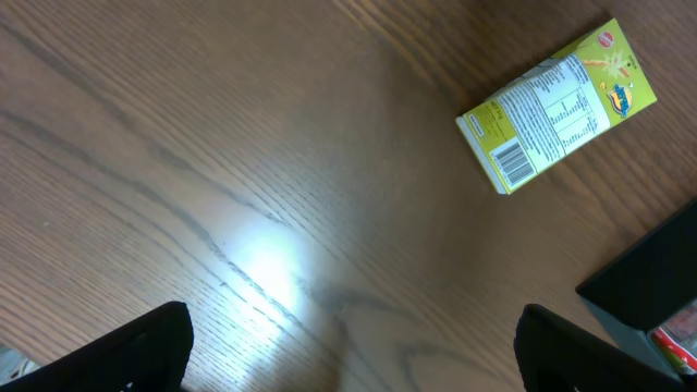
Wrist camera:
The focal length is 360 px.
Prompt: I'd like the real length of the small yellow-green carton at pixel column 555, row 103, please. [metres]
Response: 0.151 metres.

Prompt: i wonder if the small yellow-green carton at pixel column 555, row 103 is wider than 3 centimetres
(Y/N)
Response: Y.

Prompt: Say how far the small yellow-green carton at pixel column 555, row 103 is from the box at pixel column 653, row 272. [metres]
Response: 0.171 metres.

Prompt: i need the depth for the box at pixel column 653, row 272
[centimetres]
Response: 30.2 centimetres.

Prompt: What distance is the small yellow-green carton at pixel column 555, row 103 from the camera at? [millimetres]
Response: 287 millimetres.

